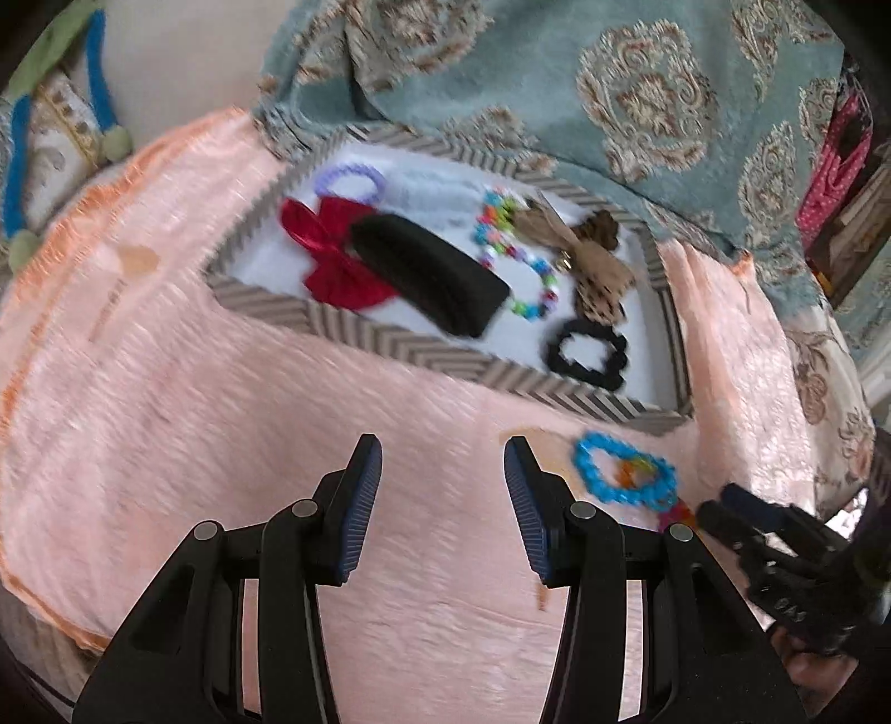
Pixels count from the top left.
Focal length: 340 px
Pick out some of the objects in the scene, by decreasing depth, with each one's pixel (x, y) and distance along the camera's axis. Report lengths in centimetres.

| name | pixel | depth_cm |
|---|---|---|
| colorful beaded bracelet | [493, 228] | 27.7 |
| purple hair tie | [323, 182] | 26.9 |
| brown hair bow | [602, 279] | 24.1 |
| black scrunchie | [611, 379] | 21.3 |
| red bow | [338, 279] | 20.3 |
| blue beaded bracelet | [660, 495] | 17.2 |

